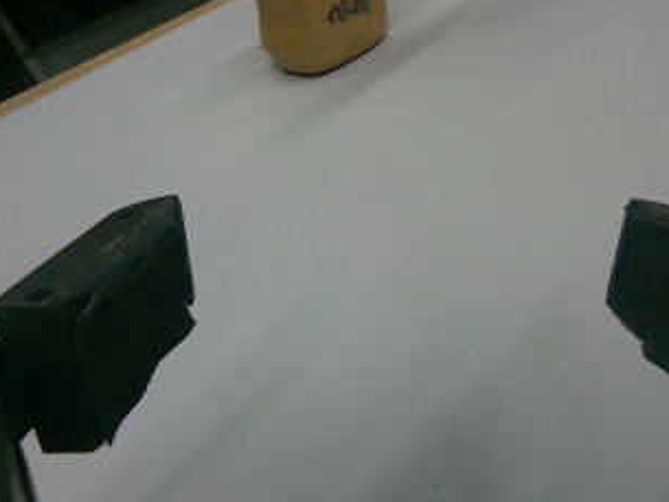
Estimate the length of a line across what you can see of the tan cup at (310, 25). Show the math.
Physical size ≈ 8.1 cm
Endpoints: (259, 25), (387, 25)
Apparent size = 387 - 259 = 128 px
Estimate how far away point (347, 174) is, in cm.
22.4
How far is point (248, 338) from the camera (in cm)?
16.7
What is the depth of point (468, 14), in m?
0.328
